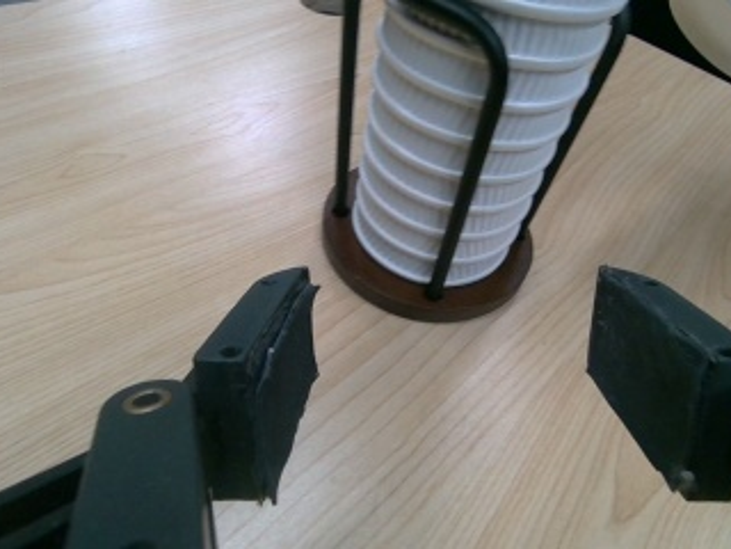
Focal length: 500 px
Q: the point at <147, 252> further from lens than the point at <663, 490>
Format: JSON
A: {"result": true}
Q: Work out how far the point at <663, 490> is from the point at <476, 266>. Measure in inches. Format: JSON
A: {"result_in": 4.5}
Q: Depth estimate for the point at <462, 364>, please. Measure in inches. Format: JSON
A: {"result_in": 8.3}
